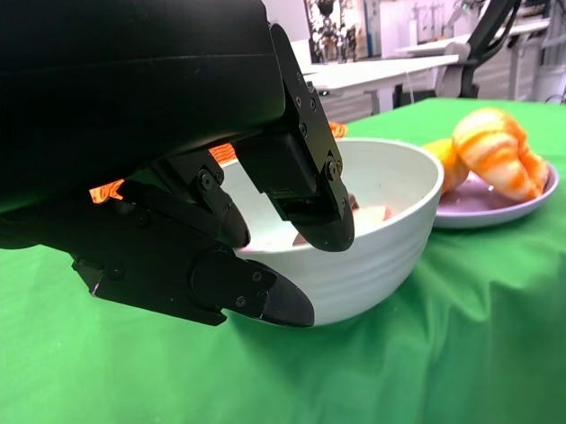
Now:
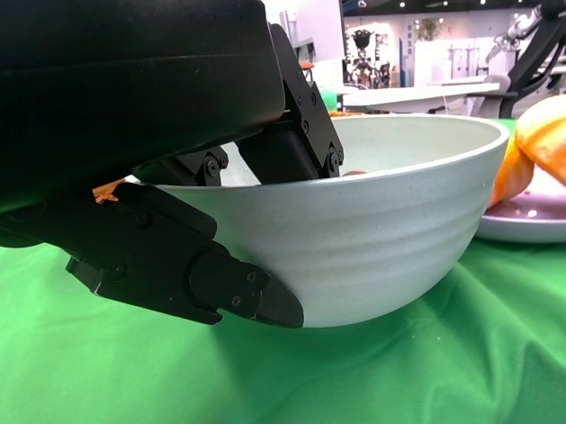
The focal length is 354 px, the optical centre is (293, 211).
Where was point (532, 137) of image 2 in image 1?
[463, 145]
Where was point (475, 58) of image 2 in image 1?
[440, 15]
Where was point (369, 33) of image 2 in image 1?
[332, 0]
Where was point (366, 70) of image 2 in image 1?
[333, 37]
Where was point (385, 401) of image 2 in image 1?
[361, 353]
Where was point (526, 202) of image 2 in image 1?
[465, 190]
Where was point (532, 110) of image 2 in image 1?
[464, 121]
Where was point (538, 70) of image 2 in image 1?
[495, 36]
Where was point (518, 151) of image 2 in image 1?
[455, 155]
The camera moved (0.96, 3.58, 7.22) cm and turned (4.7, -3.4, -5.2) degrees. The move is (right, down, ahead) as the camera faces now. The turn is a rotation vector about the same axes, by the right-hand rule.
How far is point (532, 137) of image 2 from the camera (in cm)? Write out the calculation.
Same point in image 1: (463, 145)
Lens distortion: small
Without the rotation = (463, 145) rotated by (-4.7, 3.4, 5.2) degrees = (492, 190)
Disparity in y = 190 - 137 = 53 px
Pixels from centre = 190 - 211 = -21 px
Depth = (focal length * move down - pixels from centre * move ahead) / disparity = (354 * 3.58 - (-21) * 7.22) / 53 = (1267.32 - (-151.62)) / 53 = 1418.94 / 53 = 26.8 cm
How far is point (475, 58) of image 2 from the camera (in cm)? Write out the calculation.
Same point in image 1: (440, 15)
Lens distortion: small
Without the rotation = (440, 15) rotated by (-4.7, 3.4, 5.2) degrees = (475, 61)
Disparity in y = 61 - 58 = 3 px, too small to triangulate
Depth: about 554.5 cm
